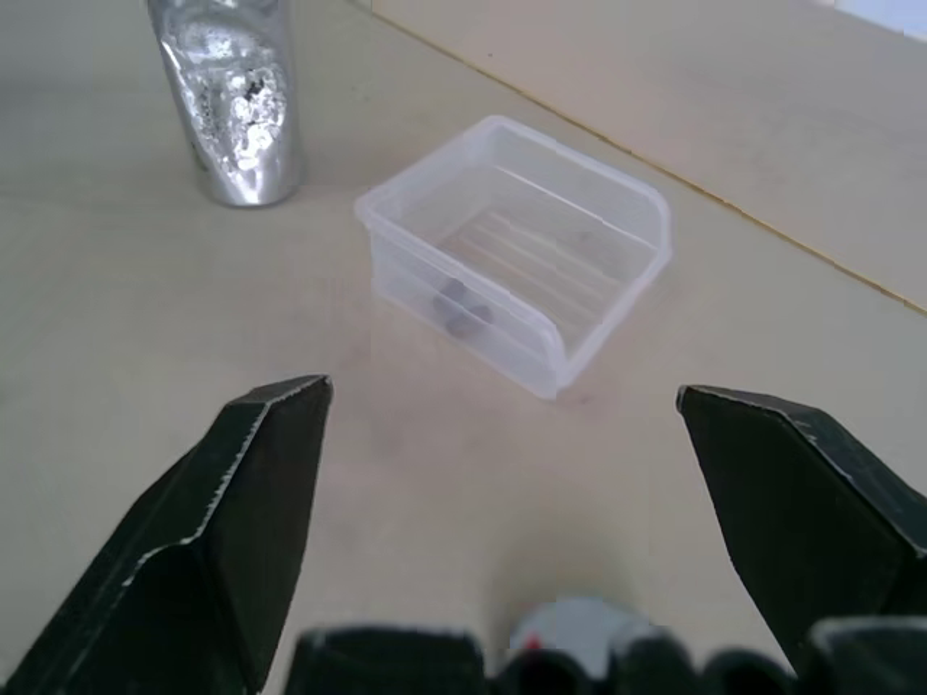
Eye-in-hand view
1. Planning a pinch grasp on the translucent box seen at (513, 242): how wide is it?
11.5 centimetres
